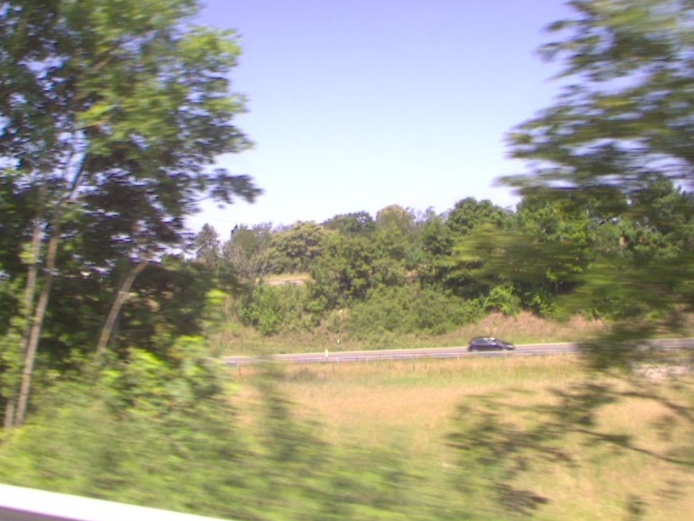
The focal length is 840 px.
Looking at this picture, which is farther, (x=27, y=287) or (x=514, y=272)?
(x=27, y=287)

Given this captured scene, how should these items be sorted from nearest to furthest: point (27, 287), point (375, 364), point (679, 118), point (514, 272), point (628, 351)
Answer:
point (679, 118), point (514, 272), point (628, 351), point (27, 287), point (375, 364)

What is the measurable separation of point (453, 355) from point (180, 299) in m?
59.3

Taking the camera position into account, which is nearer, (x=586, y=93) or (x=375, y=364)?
(x=586, y=93)

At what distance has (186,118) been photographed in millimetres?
15422

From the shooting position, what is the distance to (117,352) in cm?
1338

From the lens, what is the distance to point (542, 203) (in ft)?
33.2

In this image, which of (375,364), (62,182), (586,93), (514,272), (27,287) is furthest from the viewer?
(375,364)

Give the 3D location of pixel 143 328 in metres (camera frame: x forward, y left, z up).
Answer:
(14.45, 3.57, -1.15)

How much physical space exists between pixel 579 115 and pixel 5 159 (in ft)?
40.3

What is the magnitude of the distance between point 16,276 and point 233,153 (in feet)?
14.1

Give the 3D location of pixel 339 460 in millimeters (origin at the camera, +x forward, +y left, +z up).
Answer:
(35681, 375, -8267)

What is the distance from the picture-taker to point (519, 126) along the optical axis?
9.40 m

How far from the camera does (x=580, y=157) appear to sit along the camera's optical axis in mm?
9085

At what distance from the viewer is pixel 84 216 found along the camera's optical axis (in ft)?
48.2

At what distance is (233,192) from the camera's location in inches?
617

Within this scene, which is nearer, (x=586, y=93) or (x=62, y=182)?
(x=586, y=93)

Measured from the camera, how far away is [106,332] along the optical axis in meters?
13.8

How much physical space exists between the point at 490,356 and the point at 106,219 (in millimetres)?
59744

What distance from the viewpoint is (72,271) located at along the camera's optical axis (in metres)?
14.7

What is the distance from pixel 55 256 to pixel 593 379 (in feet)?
27.8

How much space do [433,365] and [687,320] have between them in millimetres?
62220

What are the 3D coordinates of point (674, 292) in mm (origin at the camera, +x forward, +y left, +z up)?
(9265, -3560, -337)
